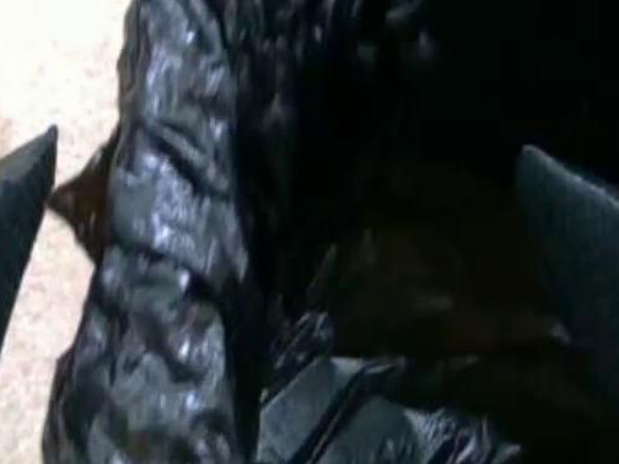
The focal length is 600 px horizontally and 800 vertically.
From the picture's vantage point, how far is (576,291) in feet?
0.370

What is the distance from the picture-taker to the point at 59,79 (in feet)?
1.211

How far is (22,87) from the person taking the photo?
0.362 meters

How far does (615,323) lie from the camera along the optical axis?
103mm

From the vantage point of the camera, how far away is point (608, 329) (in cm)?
10.4

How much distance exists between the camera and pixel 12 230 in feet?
0.318
